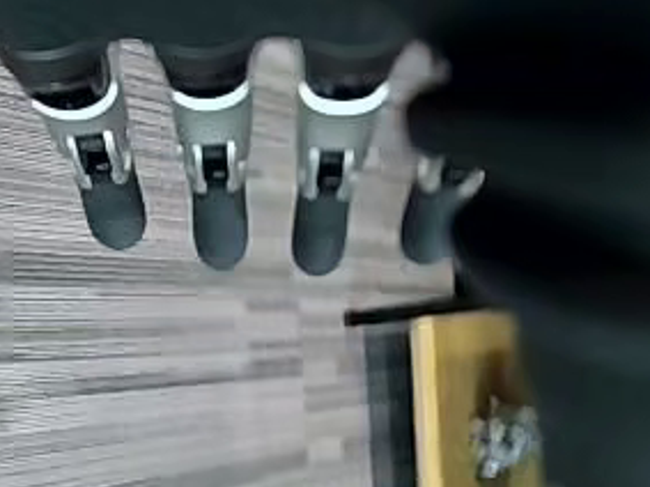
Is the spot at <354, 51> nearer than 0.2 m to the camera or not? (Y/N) Y
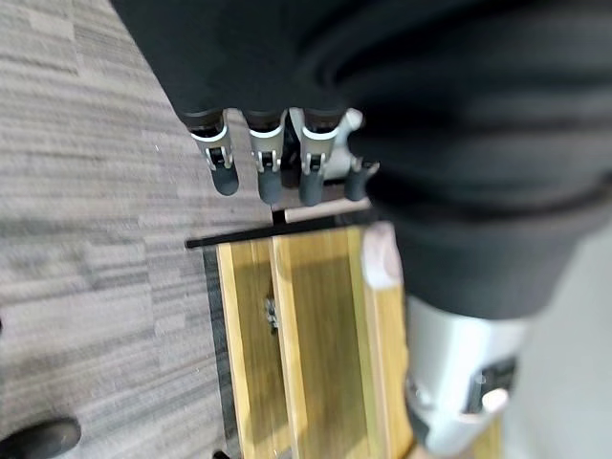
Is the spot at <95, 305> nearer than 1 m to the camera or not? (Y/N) Y
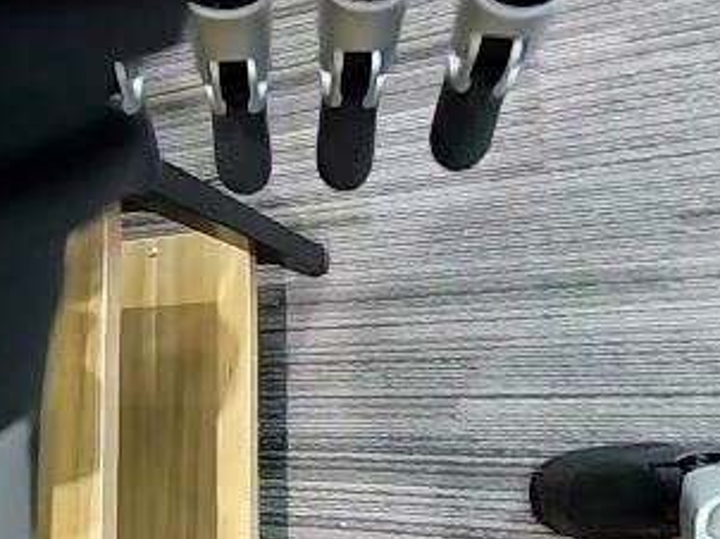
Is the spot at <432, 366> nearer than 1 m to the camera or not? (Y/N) Y
